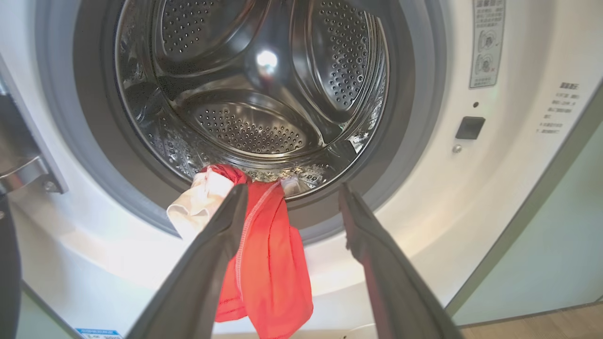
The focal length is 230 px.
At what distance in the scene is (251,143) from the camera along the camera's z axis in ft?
2.063

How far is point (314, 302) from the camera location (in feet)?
1.094

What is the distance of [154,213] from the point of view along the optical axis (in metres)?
0.247

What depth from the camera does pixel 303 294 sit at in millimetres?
272

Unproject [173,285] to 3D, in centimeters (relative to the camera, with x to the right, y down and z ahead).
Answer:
(-3.4, 3.3, 6.2)

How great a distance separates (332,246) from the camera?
0.979 feet

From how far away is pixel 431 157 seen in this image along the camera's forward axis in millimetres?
234

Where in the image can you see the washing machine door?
(6, 264)

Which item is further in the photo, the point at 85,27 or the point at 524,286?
the point at 524,286

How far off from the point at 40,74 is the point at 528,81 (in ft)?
1.262

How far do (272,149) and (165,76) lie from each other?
0.975 ft

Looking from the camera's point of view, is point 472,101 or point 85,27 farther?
point 472,101

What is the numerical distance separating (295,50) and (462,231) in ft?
1.438

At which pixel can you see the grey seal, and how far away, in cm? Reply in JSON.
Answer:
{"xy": [90, 141], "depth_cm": 19.9}

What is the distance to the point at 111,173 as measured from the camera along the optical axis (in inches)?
8.57

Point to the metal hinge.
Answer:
[21,172]

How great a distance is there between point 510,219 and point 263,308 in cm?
30.6

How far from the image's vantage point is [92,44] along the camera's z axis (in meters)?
0.178

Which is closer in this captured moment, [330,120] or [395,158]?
[395,158]

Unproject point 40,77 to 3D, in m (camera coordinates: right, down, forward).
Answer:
(-0.197, -0.065, 0.167)
